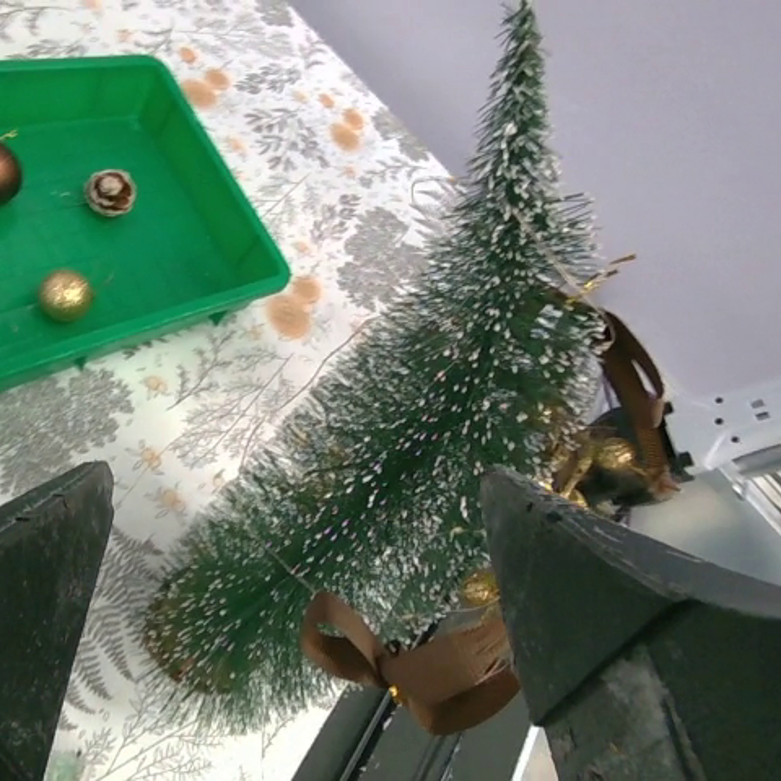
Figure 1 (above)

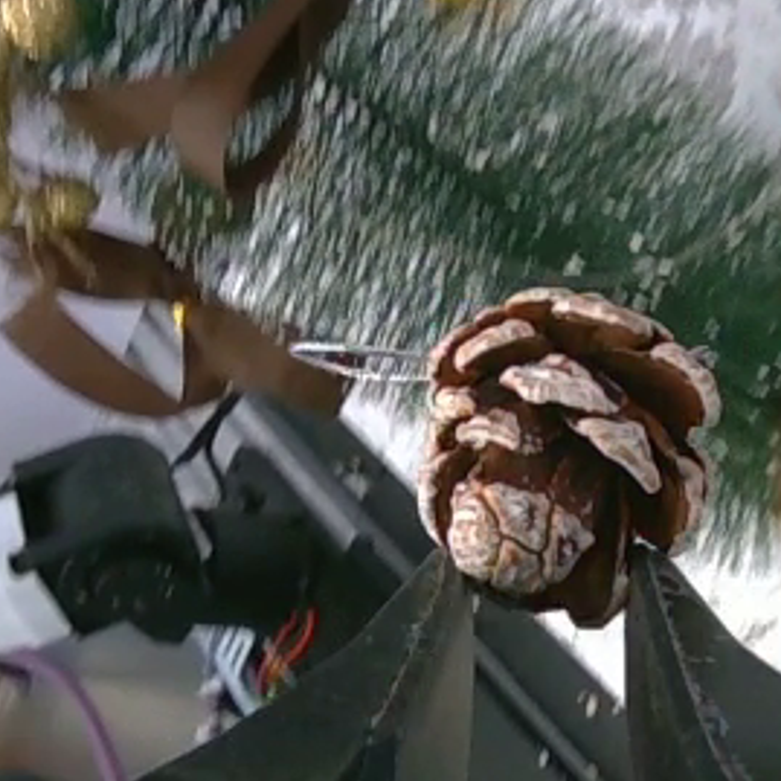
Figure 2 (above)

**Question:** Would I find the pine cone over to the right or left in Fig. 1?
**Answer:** left

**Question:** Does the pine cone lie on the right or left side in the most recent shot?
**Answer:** right

